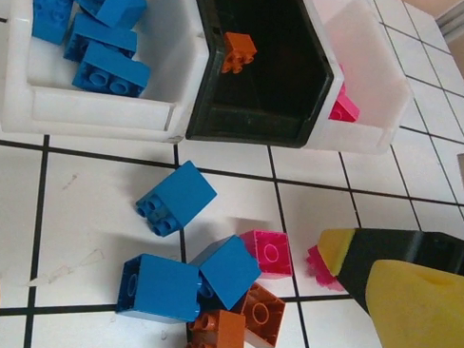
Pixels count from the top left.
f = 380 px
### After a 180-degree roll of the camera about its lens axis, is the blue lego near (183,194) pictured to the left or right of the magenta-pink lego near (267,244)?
right

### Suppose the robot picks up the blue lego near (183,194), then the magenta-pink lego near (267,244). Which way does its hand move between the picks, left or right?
right

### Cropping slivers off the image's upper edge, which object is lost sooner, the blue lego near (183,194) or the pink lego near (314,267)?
the blue lego

